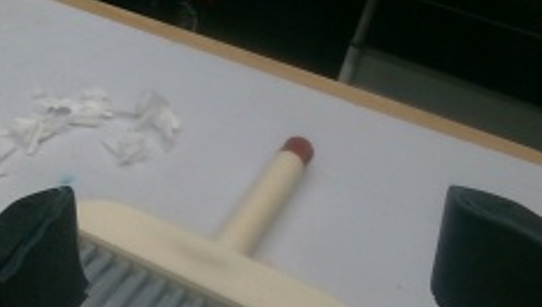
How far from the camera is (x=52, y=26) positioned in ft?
1.636

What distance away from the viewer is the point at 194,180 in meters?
0.328

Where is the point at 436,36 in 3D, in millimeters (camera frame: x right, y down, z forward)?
(509, -362, 1682)

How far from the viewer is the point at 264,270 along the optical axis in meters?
0.245

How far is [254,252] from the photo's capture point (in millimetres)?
282

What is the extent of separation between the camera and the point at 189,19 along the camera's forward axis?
2.074m

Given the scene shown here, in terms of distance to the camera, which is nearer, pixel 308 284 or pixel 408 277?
pixel 308 284

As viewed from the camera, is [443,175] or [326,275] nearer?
[326,275]

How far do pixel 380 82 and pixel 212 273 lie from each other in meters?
1.625

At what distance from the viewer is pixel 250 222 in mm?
291

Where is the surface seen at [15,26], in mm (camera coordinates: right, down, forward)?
(-247, -123, 477)

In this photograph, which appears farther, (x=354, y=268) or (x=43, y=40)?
(x=43, y=40)

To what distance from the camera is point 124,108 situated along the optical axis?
38.6 cm

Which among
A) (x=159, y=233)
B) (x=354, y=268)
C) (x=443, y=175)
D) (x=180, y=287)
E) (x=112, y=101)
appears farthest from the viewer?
(x=443, y=175)

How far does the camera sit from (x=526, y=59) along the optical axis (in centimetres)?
159.4

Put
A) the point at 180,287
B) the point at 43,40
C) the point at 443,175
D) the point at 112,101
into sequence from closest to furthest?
1. the point at 180,287
2. the point at 112,101
3. the point at 443,175
4. the point at 43,40

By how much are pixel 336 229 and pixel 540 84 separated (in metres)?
1.506

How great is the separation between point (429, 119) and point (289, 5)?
1.444 m

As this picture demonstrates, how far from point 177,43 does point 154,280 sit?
0.350 metres

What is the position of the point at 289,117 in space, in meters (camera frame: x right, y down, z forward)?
(0.015, -0.030, 0.443)

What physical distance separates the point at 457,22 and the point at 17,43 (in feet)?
4.788

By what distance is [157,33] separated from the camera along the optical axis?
597 millimetres

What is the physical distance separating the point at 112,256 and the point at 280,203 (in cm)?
11.9
